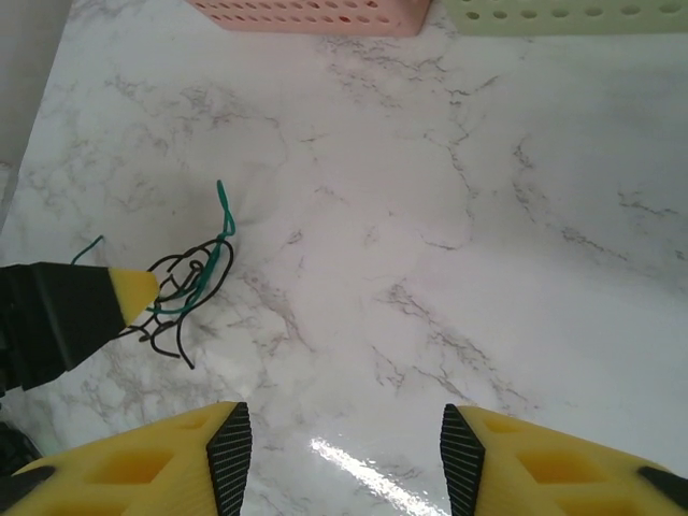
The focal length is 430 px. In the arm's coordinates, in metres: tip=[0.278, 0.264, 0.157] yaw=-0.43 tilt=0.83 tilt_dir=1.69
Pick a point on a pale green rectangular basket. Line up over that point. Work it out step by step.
Pale green rectangular basket: at (492, 16)
Going straight down, the gripper lands at: (489, 386)
Gap right in the image: about 0.022 m
Gap up in the image: about 0.189 m
Image right, in the arm's axes = (cos(yaw), sin(yaw)) = (cos(-0.43), sin(-0.43)) = (0.909, -0.417)
Image up, in the arm's axes = (-sin(yaw), cos(yaw)) = (0.417, 0.909)
Move = gap right * image right + gap up * image up = 0.022 * (0.909, -0.417) + 0.189 * (0.417, 0.909) = (0.099, 0.163) m
New position = tip + move = (0.278, 0.264) + (0.099, 0.163) = (0.377, 0.427) m
Distance to move = sqrt(0.099^2 + 0.163^2) = 0.191 m
Lined up before moving (within 0.02 m)? 0.191 >= 0.02, so no
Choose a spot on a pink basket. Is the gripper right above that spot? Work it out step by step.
Pink basket: at (326, 22)
Going straight down, the gripper lands at: (489, 386)
Gap right in the image: about -0.082 m
Gap up in the image: about 0.234 m
Image right, in the arm's axes = (cos(yaw), sin(yaw)) = (cos(-0.43), sin(-0.43)) = (0.909, -0.417)
Image up, in the arm's axes = (-sin(yaw), cos(yaw)) = (0.417, 0.909)
Move = gap right * image right + gap up * image up = -0.082 * (0.909, -0.417) + 0.234 * (0.417, 0.909) = (0.023, 0.247) m
New position = tip + move = (0.278, 0.264) + (0.023, 0.247) = (0.301, 0.511) m
Distance to move = sqrt(0.023^2 + 0.247^2) = 0.248 m
Lined up (within 0.02 m)? 0.248 >= 0.02, so no
